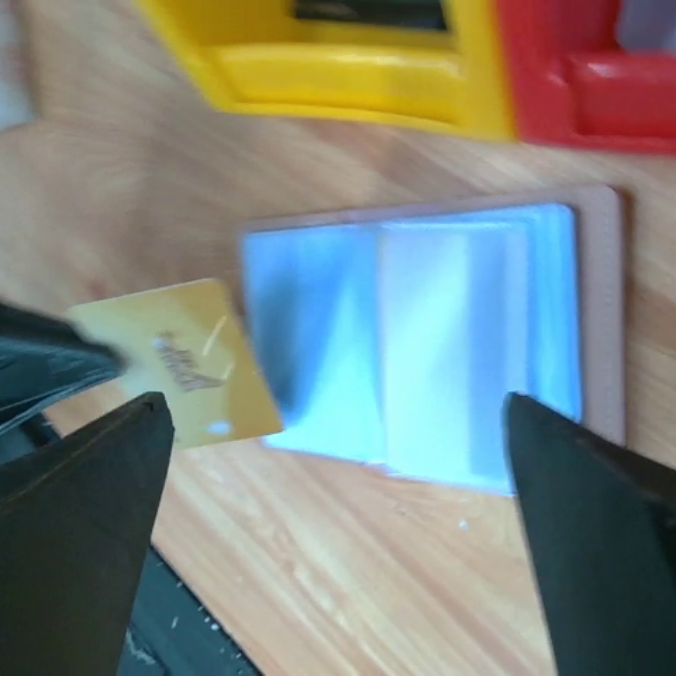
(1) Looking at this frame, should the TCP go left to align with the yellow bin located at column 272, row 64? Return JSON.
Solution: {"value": true}
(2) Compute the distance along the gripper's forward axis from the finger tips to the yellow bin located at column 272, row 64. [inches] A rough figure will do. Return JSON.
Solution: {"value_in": 4}
